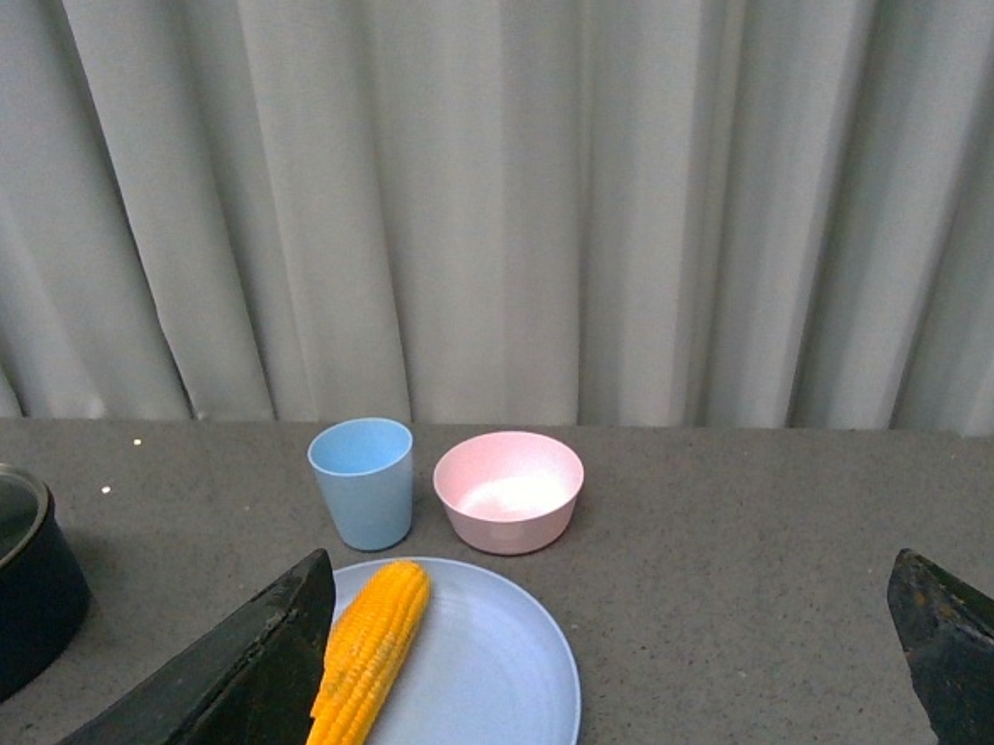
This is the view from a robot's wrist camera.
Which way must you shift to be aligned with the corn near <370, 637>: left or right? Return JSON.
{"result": "left"}
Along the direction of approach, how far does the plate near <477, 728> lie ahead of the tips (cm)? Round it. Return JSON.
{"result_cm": 17}
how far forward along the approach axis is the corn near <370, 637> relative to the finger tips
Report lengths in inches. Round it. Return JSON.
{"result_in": 8}
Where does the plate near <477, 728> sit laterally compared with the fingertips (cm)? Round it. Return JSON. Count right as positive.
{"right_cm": -5}
